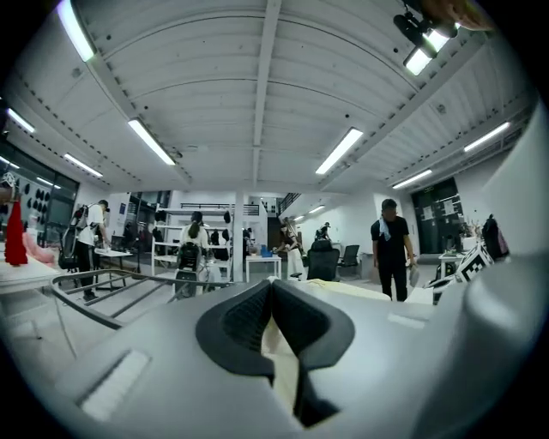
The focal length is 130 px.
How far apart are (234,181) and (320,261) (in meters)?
3.029

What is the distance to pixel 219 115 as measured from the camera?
1.551 meters

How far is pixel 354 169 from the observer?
2861 mm

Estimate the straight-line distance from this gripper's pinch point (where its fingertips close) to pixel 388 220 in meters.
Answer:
1.842

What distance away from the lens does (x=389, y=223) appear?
1.264 meters

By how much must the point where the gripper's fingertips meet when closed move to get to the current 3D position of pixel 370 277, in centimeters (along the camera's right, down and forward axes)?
(254.2, 150.7, 252.1)

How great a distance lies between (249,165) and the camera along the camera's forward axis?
2.932m

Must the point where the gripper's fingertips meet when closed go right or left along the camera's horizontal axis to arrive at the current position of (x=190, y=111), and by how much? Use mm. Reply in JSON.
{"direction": "left", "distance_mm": 1161}

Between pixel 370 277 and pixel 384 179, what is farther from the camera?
pixel 384 179

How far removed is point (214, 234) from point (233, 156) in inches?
68.63

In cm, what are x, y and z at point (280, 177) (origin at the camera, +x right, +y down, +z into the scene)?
(28.2, -109.2, 356.4)

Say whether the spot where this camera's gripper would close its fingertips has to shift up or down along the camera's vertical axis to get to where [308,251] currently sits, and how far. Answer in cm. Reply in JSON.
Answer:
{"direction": "down", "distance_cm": 52.7}

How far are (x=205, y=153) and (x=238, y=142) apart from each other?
82.1 centimetres

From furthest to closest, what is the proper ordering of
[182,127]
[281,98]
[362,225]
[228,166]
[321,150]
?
[362,225]
[228,166]
[321,150]
[182,127]
[281,98]

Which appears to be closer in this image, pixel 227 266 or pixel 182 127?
pixel 182 127

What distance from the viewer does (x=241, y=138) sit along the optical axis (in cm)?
207.4

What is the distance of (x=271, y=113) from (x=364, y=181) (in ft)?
11.341

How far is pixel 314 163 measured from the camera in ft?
9.206

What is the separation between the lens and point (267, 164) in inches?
113.66

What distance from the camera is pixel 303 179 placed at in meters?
3.622

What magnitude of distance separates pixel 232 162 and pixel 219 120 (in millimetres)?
1181

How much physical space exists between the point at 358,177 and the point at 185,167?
4.738 m

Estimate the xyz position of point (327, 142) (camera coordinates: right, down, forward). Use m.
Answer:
(1.067, -1.377, 2.107)

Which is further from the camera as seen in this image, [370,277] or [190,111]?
[370,277]

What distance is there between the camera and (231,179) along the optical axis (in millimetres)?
3576

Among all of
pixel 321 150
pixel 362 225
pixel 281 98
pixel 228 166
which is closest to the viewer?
pixel 281 98

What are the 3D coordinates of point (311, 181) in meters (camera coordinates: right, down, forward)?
(1.256, -1.058, 3.716)
